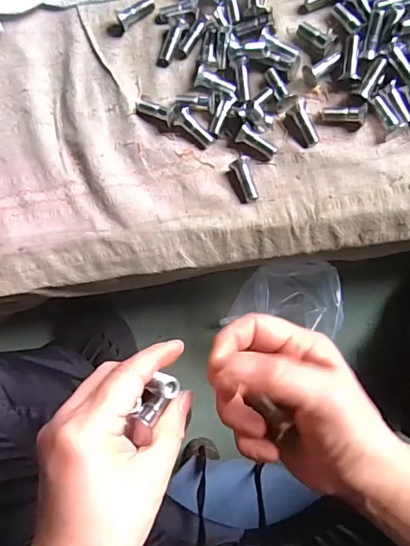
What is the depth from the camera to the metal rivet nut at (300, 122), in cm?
37.5
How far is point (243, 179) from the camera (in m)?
0.375
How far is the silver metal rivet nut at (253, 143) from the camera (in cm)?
38.1
